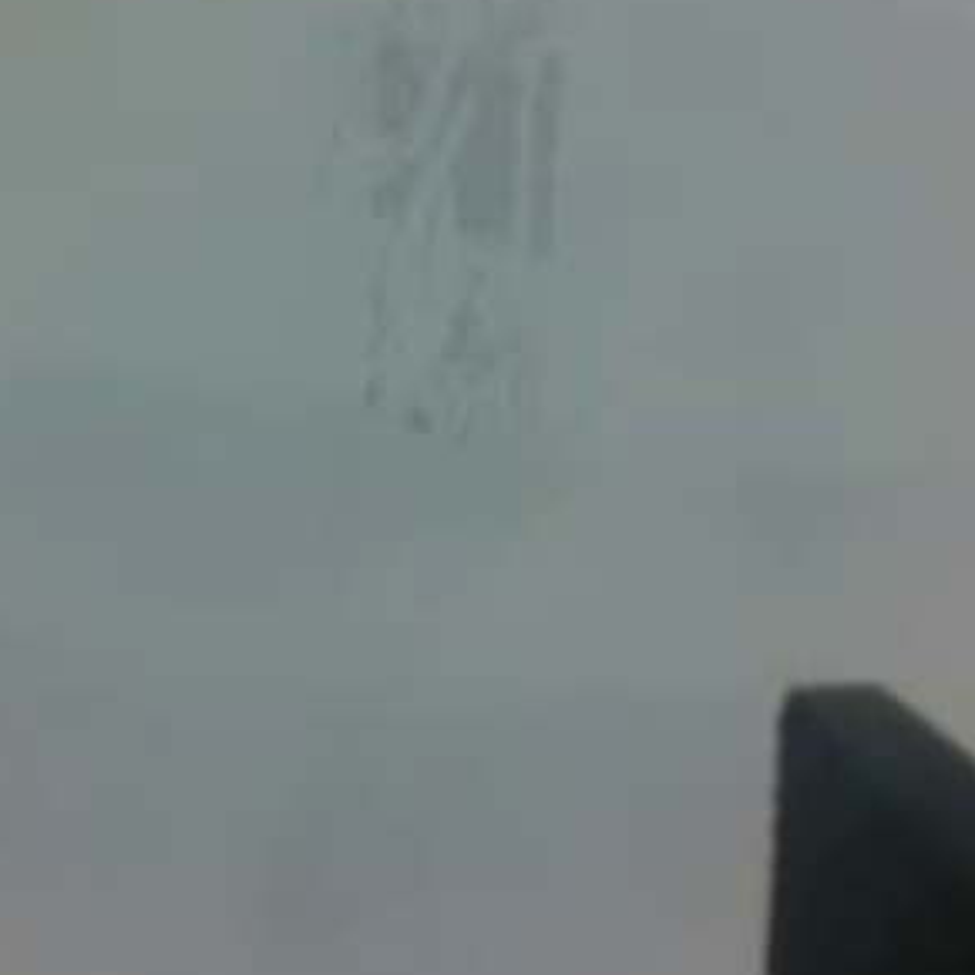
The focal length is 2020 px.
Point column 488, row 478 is 0.000 m above the table.
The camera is 0.345 m above the table.
